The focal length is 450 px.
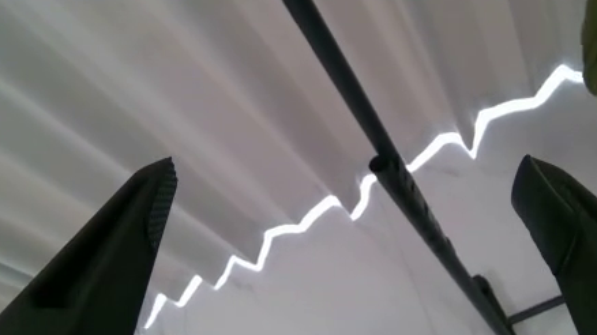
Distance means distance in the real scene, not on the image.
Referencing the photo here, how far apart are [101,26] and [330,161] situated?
706 millimetres

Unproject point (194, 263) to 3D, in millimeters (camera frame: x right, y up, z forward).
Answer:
(-353, -329, 1501)

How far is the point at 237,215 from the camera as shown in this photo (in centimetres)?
142.7

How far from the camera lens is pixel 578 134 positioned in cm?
116.6

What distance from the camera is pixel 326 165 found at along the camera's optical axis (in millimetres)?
1341

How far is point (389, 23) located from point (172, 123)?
60.3 cm

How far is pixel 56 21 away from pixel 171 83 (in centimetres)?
26.4

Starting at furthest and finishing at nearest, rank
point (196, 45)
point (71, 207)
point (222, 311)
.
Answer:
point (222, 311) → point (71, 207) → point (196, 45)

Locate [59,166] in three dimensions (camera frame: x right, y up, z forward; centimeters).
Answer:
(-62.0, 0.1, 115.3)

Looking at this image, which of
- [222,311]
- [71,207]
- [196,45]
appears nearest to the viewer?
[196,45]

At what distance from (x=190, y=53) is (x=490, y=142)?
0.889 metres

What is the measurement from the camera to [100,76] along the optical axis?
1.031 m

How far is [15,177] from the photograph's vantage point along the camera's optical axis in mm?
1147

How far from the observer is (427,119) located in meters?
1.318

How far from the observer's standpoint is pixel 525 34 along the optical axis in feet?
3.775

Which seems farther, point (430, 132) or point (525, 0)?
point (430, 132)

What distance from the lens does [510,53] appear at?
1.190 metres

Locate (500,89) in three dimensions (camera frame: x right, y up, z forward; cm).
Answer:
(59.6, 23.0, 128.0)

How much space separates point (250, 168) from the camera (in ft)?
4.284

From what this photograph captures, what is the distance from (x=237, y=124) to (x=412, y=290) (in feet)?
2.123

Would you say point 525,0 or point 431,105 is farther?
point 431,105

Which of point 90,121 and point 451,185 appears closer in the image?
point 90,121

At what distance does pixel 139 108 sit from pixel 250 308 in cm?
72.4
